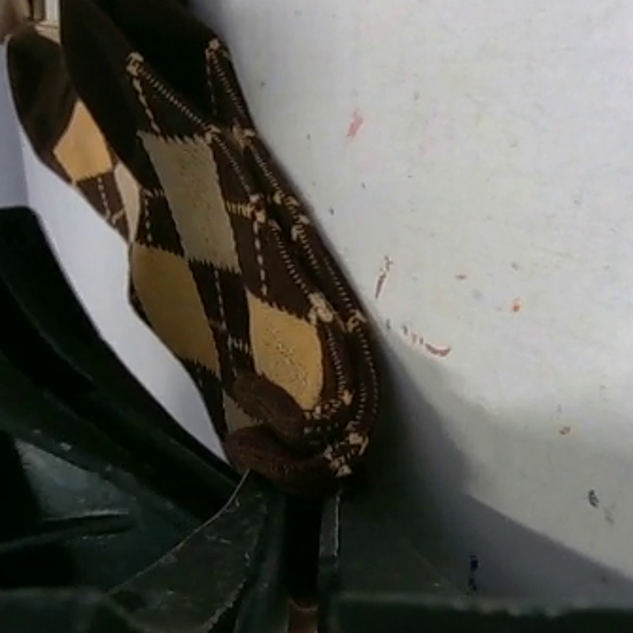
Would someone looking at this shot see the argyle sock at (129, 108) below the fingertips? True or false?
False
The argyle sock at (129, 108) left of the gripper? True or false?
True
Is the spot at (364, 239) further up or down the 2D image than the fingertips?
Up
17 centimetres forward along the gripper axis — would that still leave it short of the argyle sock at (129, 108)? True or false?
False
